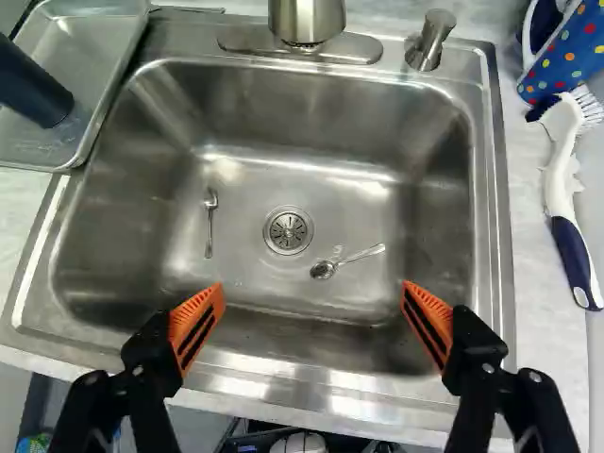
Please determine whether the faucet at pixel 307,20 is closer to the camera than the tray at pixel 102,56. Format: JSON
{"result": true}

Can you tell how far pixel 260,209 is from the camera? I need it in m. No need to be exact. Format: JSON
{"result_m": 0.52}

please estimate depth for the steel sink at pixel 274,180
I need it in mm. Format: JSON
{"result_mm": 527}

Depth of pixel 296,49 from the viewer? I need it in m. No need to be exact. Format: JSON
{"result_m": 0.34}

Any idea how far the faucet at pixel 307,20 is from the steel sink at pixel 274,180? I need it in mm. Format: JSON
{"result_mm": 398}

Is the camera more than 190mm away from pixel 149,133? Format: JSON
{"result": true}

